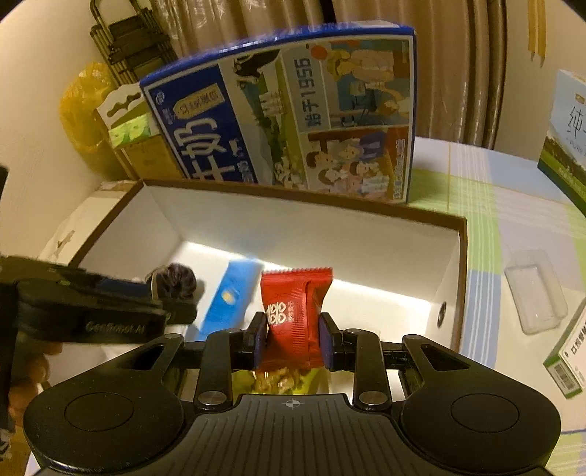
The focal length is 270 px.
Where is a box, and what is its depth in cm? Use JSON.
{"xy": [462, 256], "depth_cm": 14.8}
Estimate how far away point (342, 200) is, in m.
0.20
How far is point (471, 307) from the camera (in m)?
0.23
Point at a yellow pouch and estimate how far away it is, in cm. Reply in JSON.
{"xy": [282, 381], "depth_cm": 21.5}
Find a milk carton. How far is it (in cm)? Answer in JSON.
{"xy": [293, 121], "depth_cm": 25.6}
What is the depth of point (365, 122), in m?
0.25
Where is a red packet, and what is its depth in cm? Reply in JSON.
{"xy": [295, 315], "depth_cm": 13.4}
